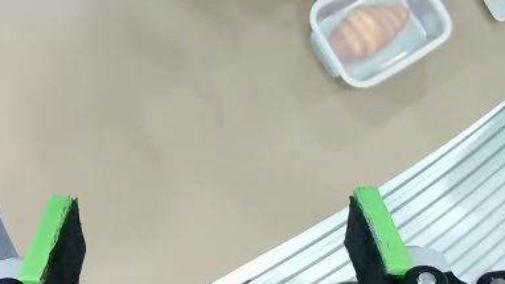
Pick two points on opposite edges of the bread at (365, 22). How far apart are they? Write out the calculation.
Physical size ≈ 6.6 cm
Edges: (356, 8), (382, 47)
Size in the image = √((382 - 356)² + (47 - 8)²) = 47 px
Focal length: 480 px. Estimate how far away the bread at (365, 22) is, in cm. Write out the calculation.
Distance = focal length × physical size / size in the image = 480 × 6.6 / 47 = 67.4 cm
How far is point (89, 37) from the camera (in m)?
0.655
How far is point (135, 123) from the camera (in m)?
0.637
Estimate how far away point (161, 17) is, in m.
0.671
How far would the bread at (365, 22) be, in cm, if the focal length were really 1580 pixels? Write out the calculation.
Distance = focal length × physical size / size in the image = 1580 × 6.6 / 47 = 221.9 cm
